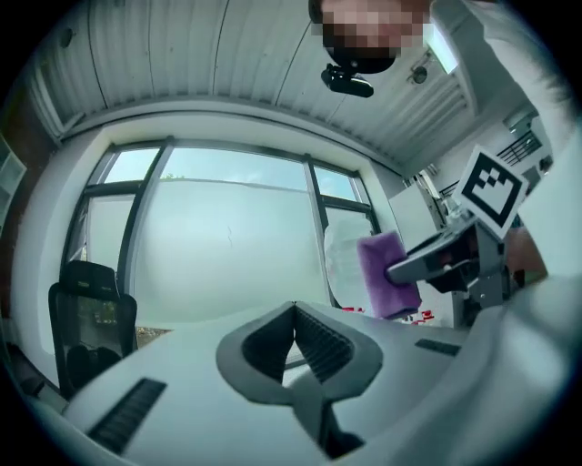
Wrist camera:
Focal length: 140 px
> From the viewpoint of this shot, is the surface at 320,215 under 2.8 metres away?
A) Yes B) No
A)
> From the viewpoint of this shot, is the surface at 401,139 under 3 metres away?
A) No B) Yes
B)
> From the viewpoint of this shot, is the surface at 313,149 under 0.72 metres away?
A) Yes B) No
B)
> From the viewpoint of this shot, is the surface at 339,208 under 1.2 metres away?
A) No B) Yes
A)
> From the viewpoint of this shot, is the surface at 176,202 under 2 metres away?
A) Yes B) No
A)
> From the viewpoint of this shot, is the surface at 245,291 under 0.7 metres away?
A) Yes B) No
B)
